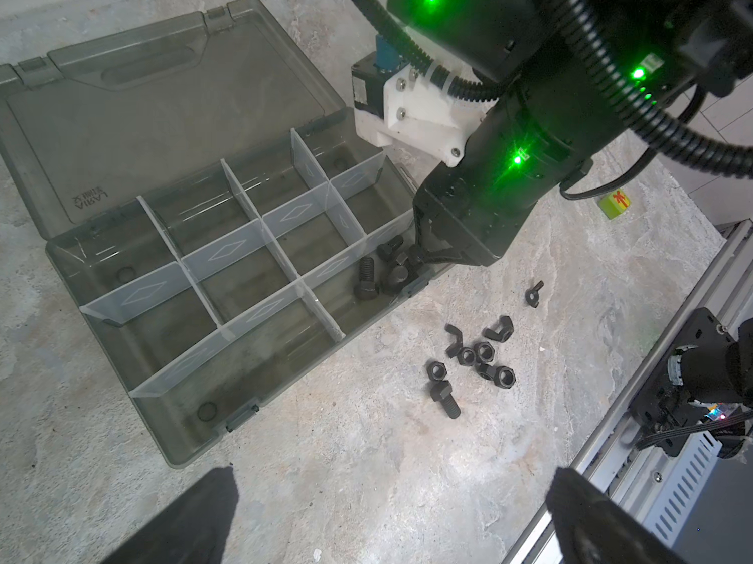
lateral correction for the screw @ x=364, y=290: Left: 32 mm
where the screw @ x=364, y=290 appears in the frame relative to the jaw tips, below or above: Above
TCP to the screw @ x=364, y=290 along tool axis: 240 mm
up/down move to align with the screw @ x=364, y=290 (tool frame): Down: 68 mm
